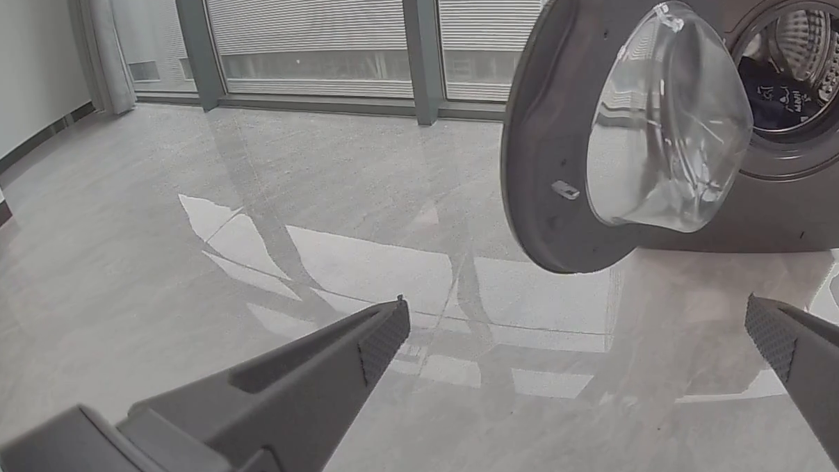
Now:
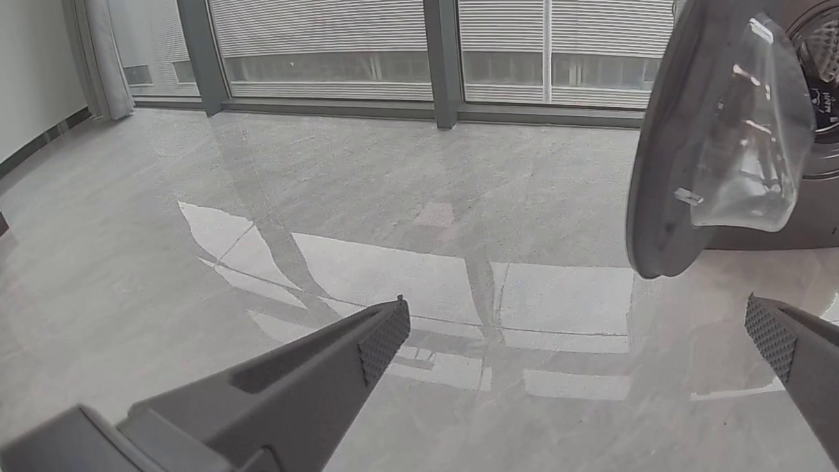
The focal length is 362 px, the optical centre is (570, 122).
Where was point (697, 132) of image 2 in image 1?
[573, 122]
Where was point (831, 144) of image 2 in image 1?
[793, 143]
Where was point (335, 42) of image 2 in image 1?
[324, 40]
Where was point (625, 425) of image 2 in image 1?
[557, 420]
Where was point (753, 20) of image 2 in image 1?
[659, 8]
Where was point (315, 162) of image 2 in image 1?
[300, 155]
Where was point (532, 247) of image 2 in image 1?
[491, 241]
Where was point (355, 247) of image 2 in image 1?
[326, 236]
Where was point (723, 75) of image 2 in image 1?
[602, 64]
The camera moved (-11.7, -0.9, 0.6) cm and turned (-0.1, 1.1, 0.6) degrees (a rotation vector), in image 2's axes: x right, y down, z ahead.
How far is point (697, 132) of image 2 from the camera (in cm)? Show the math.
Match in image 1: (573, 122)
Lens distortion: small
Corrected for the turn = (573, 122) rotated by (0.1, -1.1, -0.6) degrees = (566, 121)
Disparity in x = 566 - 697 = -131 px
Pixels from centre = 566 - 570 = -4 px
Depth = (focal length * move right - pixels from centre * move ahead) / disparity = (362 * (-11.7) - (-4) * 0.6) / (-131) = (-4235.4 - (-2.4)) / (-131) = -4233 / (-131) = 32.3 cm
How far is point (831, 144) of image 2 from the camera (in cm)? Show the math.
Match in image 1: (793, 143)
Lens distortion: too large to triangulate
Depth by eye ≈ 70.8 cm
